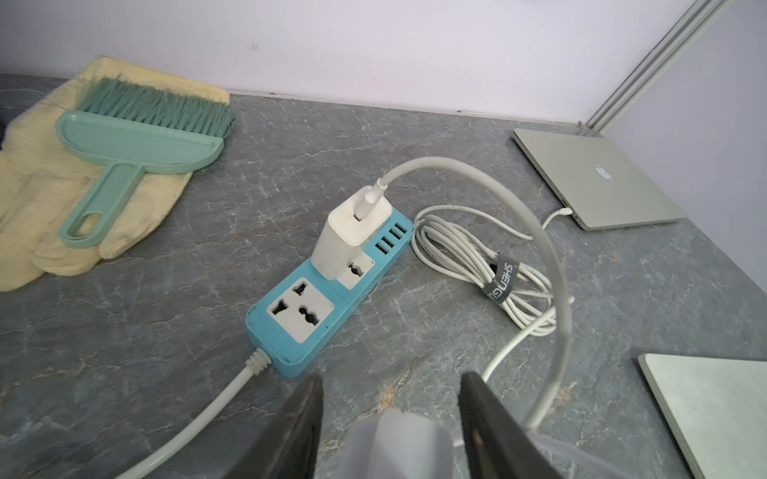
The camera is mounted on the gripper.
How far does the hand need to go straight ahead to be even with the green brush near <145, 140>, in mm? 195 millimeters
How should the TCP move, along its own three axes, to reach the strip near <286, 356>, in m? 0.063 meters left, 0.052 meters down, 0.058 meters forward
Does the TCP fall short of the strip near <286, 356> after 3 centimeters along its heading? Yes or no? Yes
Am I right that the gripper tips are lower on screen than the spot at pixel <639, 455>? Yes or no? No
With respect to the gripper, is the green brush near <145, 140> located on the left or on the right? Left
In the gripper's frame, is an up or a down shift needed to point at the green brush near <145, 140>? Up
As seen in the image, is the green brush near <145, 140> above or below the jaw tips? Above
